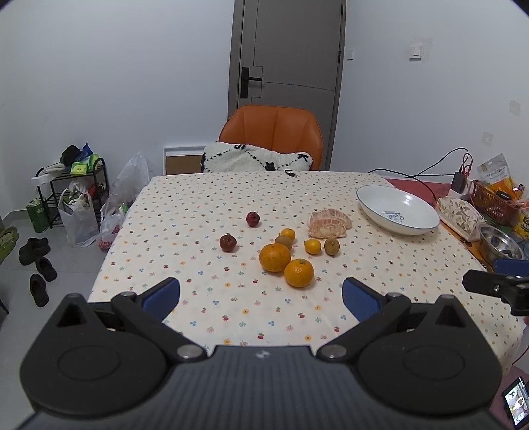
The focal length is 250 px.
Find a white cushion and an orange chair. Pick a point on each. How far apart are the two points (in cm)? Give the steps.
White cushion: pixel (256, 160), depth ≈ 102.7 cm
Orange chair: pixel (274, 132), depth ≈ 112.3 cm
Offset in the image plane ≈ 18.5 cm
Depth offset = 112.3 − 102.7 = 9.6 cm
Distance = √(offset in the image plane² + depth offset²) = √(18.5² + 9.6²) = 20.8 cm
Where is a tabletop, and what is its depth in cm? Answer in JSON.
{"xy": [205, 298], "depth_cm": 29.4}
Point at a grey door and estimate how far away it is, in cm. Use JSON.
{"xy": [291, 56], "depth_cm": 156.5}
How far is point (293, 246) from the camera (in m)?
0.399
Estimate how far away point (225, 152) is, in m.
1.016
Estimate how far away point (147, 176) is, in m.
1.556
